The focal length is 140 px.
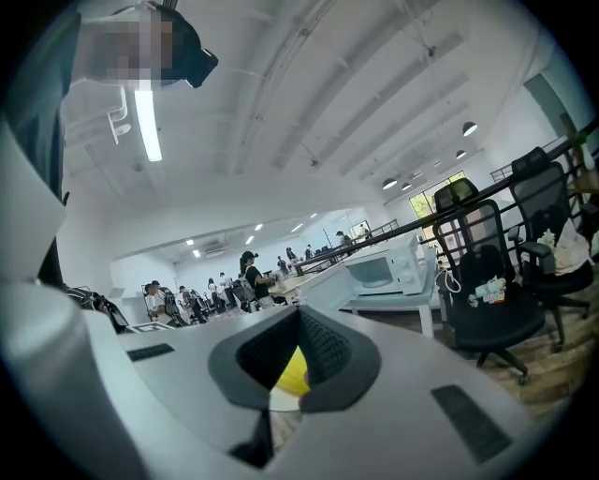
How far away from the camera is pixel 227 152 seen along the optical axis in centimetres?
235.3

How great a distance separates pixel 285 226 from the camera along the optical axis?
523.1cm

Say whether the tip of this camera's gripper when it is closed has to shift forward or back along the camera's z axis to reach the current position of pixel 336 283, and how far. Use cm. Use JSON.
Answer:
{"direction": "forward", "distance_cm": 69.2}

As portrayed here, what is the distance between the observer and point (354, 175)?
5.16 meters

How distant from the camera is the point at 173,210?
2179mm

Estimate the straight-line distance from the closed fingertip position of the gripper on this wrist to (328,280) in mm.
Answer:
716

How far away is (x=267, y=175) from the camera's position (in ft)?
11.50

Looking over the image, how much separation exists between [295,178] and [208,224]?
266.7 centimetres

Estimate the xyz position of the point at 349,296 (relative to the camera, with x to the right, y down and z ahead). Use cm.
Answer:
(30.6, 37.4, 81.6)

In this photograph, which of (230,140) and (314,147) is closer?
(230,140)

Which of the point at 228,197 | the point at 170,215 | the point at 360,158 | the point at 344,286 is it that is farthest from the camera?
the point at 360,158

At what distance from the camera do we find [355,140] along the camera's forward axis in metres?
3.47

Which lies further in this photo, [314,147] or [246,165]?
[314,147]

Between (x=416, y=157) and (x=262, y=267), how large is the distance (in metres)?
7.47

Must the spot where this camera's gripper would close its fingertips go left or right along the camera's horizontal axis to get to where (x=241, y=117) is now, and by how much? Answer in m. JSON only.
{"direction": "left", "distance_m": 0.922}

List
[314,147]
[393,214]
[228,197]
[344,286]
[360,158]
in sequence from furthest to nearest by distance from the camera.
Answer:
[393,214]
[360,158]
[314,147]
[228,197]
[344,286]

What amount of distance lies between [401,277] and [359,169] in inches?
208.04

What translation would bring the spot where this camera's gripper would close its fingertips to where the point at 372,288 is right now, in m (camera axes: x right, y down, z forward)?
(0.432, 0.249, 0.643)

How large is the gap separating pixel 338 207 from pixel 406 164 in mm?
3770

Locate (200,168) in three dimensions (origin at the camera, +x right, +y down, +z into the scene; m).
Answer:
(-2.112, -1.450, 2.461)

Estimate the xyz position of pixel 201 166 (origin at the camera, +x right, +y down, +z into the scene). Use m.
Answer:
(-2.073, -1.475, 2.435)

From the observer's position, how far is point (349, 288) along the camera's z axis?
83.8 centimetres

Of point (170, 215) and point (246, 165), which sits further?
point (246, 165)

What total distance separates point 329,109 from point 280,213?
103.07 inches

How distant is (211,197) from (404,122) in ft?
17.91

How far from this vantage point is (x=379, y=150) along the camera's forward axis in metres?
3.97

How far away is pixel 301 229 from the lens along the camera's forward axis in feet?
17.64
